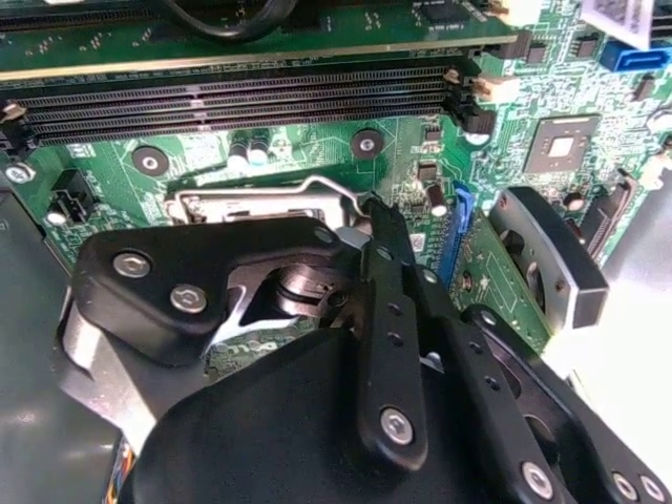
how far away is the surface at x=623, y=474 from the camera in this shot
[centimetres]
7.9 centimetres

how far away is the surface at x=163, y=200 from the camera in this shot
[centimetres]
15.4 centimetres

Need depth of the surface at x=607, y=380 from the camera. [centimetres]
23.2 centimetres

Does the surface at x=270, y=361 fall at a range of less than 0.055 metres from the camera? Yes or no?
no

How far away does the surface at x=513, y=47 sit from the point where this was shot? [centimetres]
10.9 centimetres

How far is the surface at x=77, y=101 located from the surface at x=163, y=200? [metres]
0.043 metres

